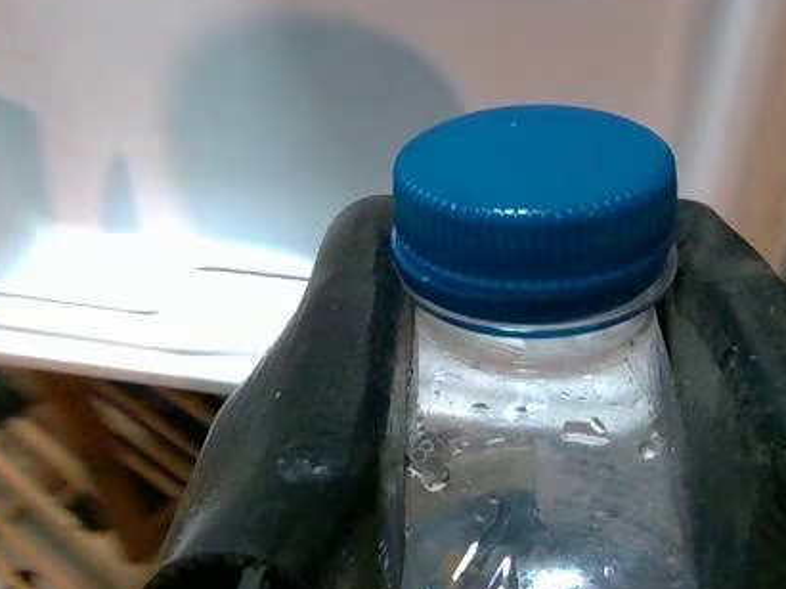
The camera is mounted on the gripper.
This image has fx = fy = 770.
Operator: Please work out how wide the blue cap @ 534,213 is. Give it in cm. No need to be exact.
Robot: roughly 3 centimetres
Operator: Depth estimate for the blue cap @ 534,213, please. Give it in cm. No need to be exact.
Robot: It's 7 centimetres away.
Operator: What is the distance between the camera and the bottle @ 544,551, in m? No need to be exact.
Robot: Estimated at 0.08 metres.
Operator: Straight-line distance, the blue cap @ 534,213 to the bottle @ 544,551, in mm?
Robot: Just about 36 millimetres.
